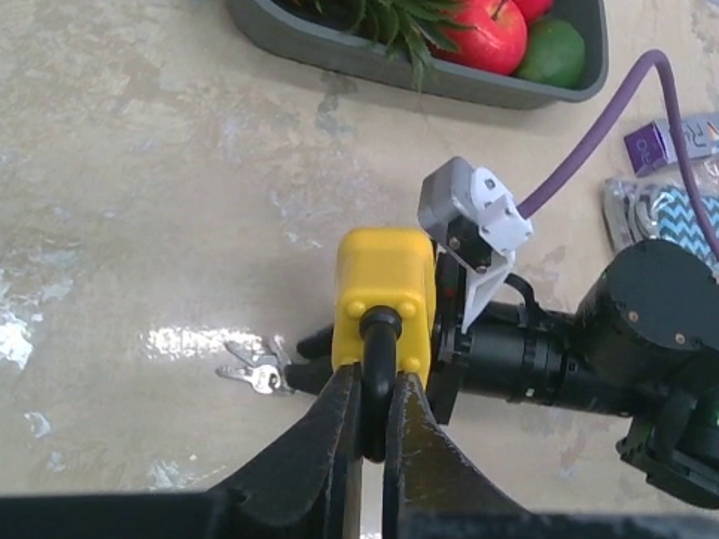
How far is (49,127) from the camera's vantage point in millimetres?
359

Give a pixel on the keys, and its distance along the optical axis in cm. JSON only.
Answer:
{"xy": [258, 372], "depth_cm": 37.9}

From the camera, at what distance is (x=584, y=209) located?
54.6 centimetres

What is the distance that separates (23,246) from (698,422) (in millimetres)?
379

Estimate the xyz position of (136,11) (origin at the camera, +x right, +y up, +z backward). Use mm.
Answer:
(-146, 170, -396)

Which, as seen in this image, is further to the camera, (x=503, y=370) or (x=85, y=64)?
(x=85, y=64)

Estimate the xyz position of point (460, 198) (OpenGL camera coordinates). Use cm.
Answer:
(4.5, 3.1, -25.7)

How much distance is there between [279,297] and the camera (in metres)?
0.40

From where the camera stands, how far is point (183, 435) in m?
0.35

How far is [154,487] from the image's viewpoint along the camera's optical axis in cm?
33.9

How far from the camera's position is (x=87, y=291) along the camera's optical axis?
348 mm

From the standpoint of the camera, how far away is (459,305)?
295mm

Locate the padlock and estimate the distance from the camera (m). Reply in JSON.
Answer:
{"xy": [381, 298], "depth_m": 0.146}

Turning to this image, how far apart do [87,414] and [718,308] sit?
1.085ft

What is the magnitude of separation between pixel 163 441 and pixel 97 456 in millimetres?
34

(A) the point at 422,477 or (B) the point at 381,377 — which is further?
(B) the point at 381,377

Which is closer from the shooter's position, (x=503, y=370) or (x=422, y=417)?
(x=422, y=417)

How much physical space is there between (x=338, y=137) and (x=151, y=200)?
145 mm

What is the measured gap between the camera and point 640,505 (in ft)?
1.64
